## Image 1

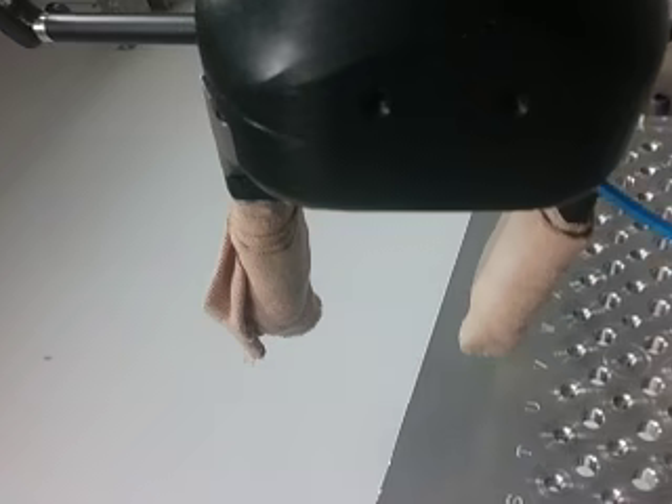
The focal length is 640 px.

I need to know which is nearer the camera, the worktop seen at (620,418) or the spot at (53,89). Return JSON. {"estimate": "worktop seen at (620,418)"}
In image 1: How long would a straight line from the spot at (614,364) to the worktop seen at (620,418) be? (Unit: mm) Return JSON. {"estimate_mm": 25}
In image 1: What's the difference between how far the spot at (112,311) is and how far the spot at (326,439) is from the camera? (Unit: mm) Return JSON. {"estimate_mm": 215}
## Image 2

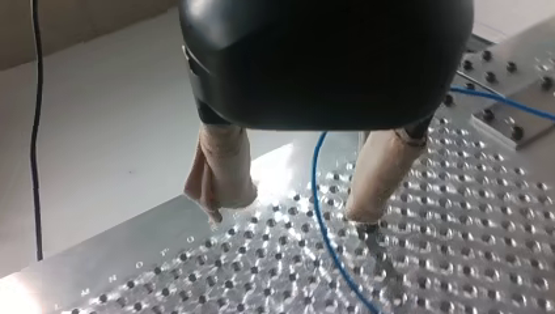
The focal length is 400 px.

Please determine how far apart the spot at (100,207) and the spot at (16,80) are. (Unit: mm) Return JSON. {"estimate_mm": 1150}
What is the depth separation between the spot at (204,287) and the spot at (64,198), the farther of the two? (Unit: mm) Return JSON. {"estimate_mm": 996}
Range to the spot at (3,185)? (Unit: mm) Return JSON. {"estimate_mm": 1403}
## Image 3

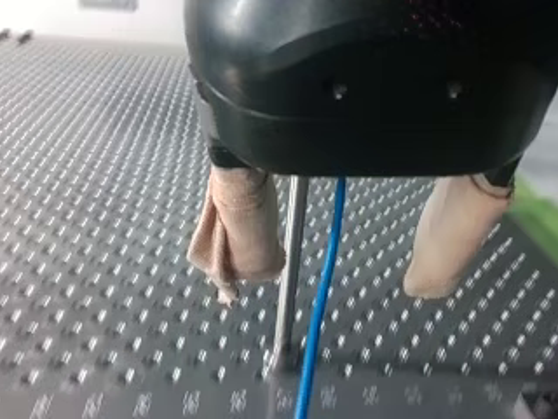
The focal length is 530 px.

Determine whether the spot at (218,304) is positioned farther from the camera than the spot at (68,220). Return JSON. {"estimate": false}
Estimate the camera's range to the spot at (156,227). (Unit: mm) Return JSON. {"estimate_mm": 351}
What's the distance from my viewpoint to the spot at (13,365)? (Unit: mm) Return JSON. {"estimate_mm": 241}
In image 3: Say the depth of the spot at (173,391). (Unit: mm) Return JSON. {"estimate_mm": 233}
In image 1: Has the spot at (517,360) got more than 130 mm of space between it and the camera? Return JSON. {"estimate": true}
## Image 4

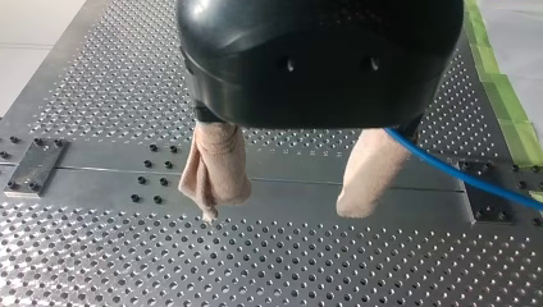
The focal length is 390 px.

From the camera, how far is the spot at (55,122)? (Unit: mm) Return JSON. {"estimate_mm": 613}
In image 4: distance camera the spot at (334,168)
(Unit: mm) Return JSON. {"estimate_mm": 560}
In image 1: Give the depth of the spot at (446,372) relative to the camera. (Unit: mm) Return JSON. {"estimate_mm": 274}
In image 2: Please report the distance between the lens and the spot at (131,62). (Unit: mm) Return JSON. {"estimate_mm": 1860}
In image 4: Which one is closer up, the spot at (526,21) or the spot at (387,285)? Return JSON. {"estimate": "spot at (387,285)"}
